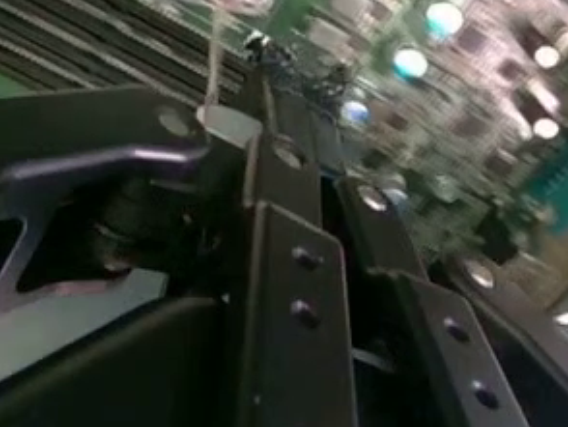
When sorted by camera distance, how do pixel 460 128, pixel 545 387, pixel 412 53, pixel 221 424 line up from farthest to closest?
pixel 460 128 > pixel 412 53 > pixel 545 387 > pixel 221 424

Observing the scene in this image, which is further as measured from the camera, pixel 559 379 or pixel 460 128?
pixel 460 128

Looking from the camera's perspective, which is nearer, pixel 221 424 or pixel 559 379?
pixel 221 424

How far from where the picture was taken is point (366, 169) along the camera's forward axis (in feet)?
0.761

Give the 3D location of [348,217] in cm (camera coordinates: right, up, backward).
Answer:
(1.0, 0.0, -11.7)

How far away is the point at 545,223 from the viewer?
0.785ft

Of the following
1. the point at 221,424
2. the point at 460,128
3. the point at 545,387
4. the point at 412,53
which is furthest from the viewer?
the point at 460,128

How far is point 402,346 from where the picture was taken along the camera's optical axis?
0.094m

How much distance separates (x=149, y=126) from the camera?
107 mm

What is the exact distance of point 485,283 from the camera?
12.0 cm

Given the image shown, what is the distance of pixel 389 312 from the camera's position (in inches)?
3.91

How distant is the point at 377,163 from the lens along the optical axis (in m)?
0.231

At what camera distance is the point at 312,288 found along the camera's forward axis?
8.9cm

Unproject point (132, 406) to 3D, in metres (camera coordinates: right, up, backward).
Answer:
(-0.014, -0.018, -0.071)

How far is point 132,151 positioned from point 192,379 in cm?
3.6

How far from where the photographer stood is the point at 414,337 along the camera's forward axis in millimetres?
92

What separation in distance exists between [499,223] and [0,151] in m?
0.178

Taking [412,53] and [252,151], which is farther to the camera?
[412,53]

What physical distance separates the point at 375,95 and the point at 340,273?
5.15 inches

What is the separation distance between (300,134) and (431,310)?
0.156 ft

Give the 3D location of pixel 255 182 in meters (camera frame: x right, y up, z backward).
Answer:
(-0.004, 0.004, -0.108)

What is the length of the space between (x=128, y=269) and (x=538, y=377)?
0.189 feet

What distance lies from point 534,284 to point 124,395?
0.178m
